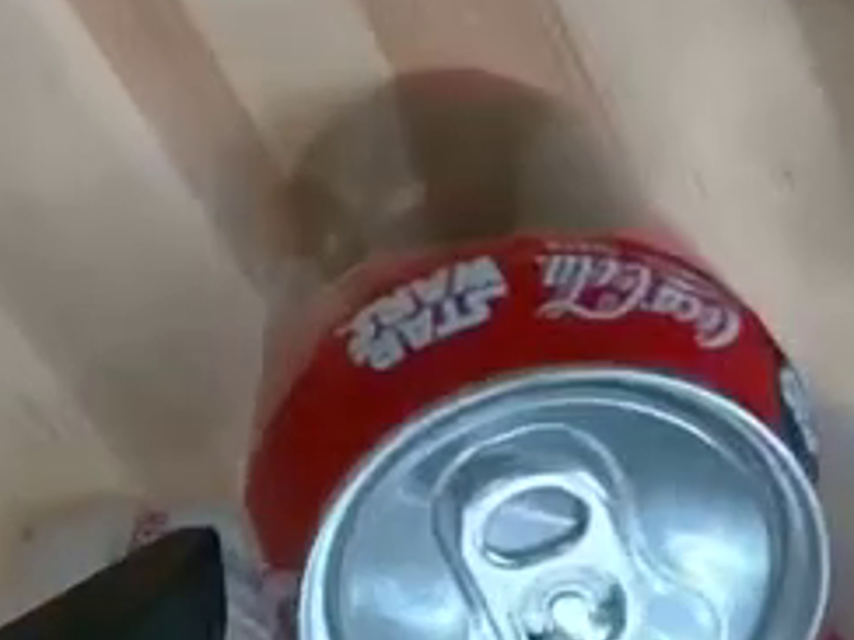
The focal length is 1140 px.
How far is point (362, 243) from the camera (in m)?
0.22
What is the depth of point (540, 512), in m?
0.12
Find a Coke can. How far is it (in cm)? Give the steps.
Pixel: (530, 480)
Opposite edges: (256, 529), (774, 346)
Size in pixels = √((774 − 256)² + (529 − 346)²) = 549 px
Real size ≈ 6.3 cm
Depth = focal length × real size ÷ size in pixels = 1140 × 6.3 ÷ 549 = 13.1 cm
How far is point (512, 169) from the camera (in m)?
0.22
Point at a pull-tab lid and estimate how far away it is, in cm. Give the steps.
Pixel: (568, 561)
Opposite edges: (302, 589), (824, 589)
Size in pixels = 824 − 302 = 522 px
Real size ≈ 5.9 cm
Depth = focal length × real size ÷ size in pixels = 1140 × 5.9 ÷ 522 = 12.9 cm
